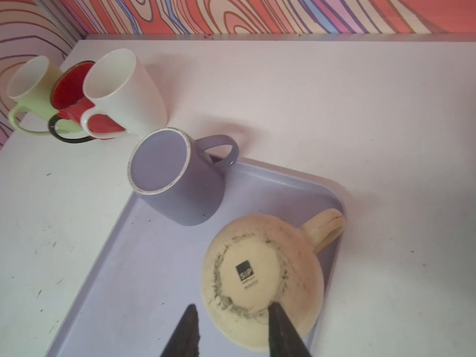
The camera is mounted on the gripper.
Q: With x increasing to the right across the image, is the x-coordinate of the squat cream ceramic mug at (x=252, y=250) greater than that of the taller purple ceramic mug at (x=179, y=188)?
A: yes
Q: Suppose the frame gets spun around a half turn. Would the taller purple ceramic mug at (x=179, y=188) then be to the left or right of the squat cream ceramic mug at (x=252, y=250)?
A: right
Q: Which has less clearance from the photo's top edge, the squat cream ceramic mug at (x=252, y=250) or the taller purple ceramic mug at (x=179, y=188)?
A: the taller purple ceramic mug
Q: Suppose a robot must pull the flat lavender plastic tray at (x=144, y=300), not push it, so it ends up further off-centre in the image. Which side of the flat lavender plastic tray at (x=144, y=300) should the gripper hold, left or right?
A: left
